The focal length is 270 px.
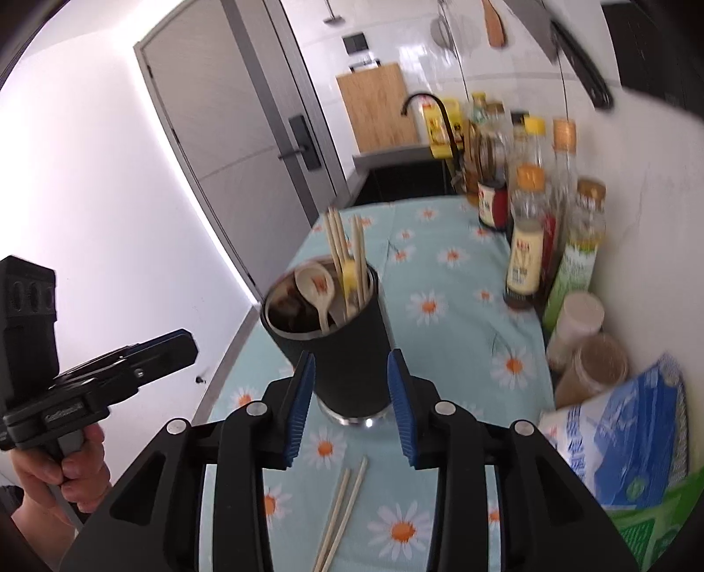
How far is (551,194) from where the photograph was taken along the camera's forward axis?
22.9 centimetres

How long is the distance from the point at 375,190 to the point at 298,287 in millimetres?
832

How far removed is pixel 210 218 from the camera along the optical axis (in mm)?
1498

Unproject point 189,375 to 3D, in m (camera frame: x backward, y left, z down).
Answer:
(-1.398, 0.979, 0.513)

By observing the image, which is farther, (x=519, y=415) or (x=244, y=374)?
(x=244, y=374)

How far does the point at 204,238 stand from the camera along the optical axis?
1.534 meters

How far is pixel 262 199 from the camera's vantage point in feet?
4.457

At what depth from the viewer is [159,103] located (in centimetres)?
95.9

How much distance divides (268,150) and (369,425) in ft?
4.209

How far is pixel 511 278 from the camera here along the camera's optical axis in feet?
1.032

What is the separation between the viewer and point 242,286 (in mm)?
1874

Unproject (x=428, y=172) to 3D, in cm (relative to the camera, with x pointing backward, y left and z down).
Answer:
(-97.0, -31.6, -47.7)

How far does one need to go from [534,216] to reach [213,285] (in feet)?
5.805

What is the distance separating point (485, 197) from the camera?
450 millimetres

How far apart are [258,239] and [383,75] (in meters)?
1.153

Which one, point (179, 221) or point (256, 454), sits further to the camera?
point (179, 221)

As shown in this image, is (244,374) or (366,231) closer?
(244,374)

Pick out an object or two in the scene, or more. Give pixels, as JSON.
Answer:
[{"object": "blue-white bag", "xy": [625, 431]}]
